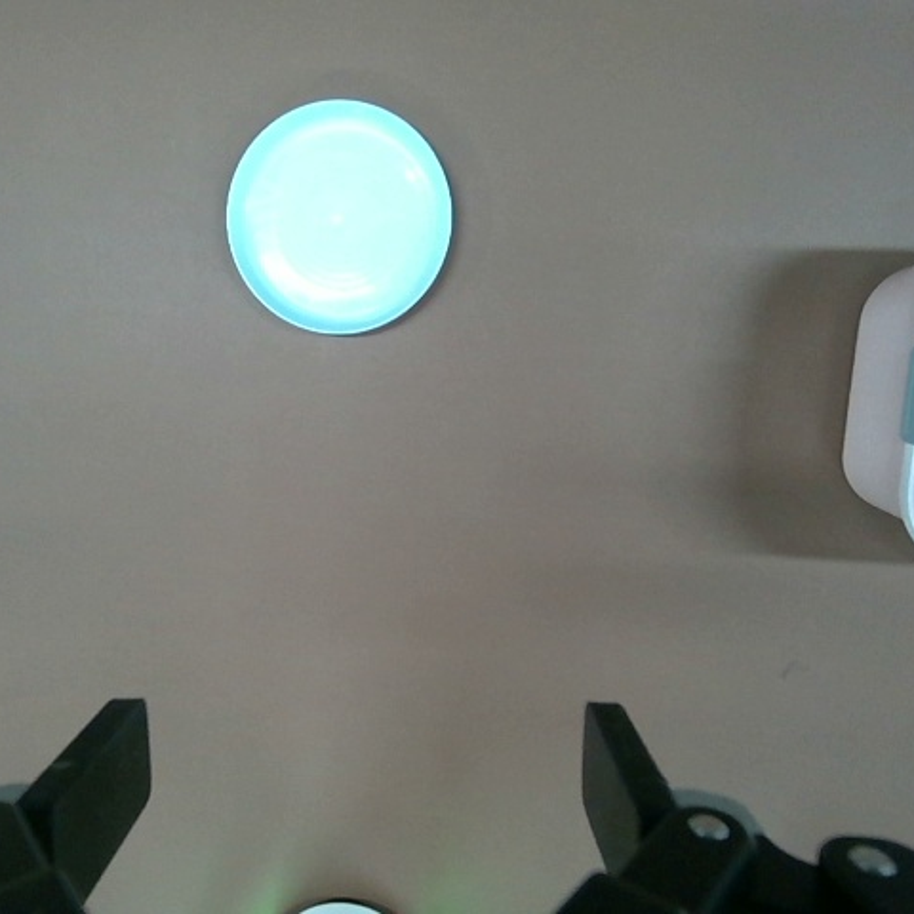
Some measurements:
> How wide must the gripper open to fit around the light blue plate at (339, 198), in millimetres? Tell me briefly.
Side to side, the width of the light blue plate at (339, 198) is about 183 mm.
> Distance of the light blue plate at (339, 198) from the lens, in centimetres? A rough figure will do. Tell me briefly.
The camera sees the light blue plate at (339, 198) at a depth of 61 cm.
